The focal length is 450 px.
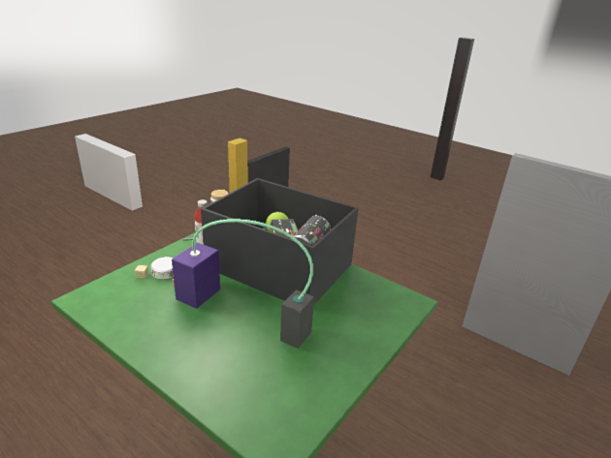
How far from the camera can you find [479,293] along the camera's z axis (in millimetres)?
2445

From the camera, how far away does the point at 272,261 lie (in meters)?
1.334

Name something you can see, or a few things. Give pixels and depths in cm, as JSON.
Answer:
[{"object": "can", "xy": [312, 230], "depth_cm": 129.7}]

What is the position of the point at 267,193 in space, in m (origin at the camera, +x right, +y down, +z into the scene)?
(-0.138, -0.129, 1.621)

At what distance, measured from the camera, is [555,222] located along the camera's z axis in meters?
2.074

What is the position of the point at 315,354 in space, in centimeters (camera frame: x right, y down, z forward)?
(2.7, 33.1, 118.7)

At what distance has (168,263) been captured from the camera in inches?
57.18

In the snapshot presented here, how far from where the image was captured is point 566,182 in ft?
6.508

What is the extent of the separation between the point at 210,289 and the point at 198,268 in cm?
11.1

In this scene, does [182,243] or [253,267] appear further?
[182,243]

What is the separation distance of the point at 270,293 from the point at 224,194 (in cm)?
47.3

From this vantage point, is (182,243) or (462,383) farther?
(462,383)

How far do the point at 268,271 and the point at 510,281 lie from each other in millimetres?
1507

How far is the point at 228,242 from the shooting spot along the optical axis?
1396 mm

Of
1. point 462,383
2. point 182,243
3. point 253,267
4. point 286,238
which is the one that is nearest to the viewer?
point 286,238

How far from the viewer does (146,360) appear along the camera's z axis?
1139 mm

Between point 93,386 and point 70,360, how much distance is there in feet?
0.763

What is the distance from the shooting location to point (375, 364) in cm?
116.9
